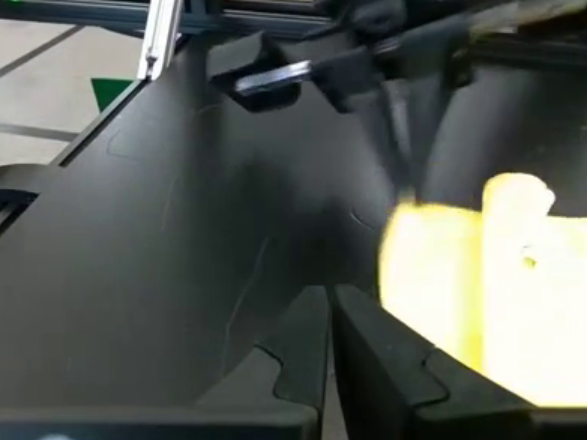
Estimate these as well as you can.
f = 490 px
What's the depth to pixel (60,120)?
I'd estimate 77.9 inches.
How big is the depth gap between pixel (583,298) and pixel (32,362)?
Approximately 1.3 inches.
Does pixel (367,338) or pixel (365,72) sit farther from the camera?
That's pixel (365,72).
Are the camera and pixel (279,248) separated by more than 4 inches? Write 1 for yes and 0 for no.
1
Report the depth value at pixel (464,238).
The depth is 9.2 inches.
how far between pixel (583,298) and pixel (365,72)
Estimated: 5.4 inches.
In the actual world, pixel (367,338) is how far from pixel (464,238)?
It's about 6.8 inches.
